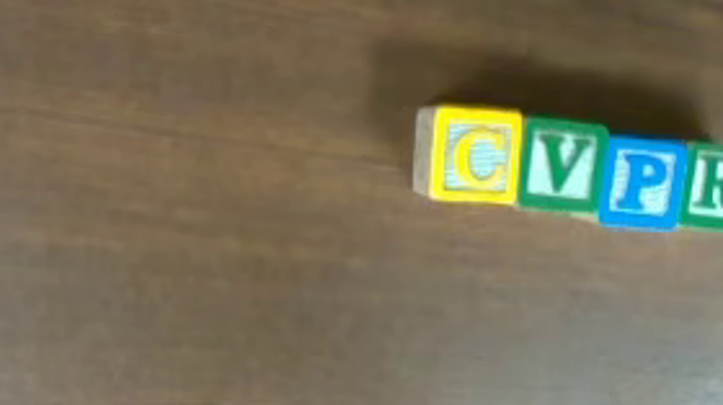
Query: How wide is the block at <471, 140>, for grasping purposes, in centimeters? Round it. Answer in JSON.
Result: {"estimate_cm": 3}
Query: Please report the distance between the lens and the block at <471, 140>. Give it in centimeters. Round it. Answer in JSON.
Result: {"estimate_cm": 27}
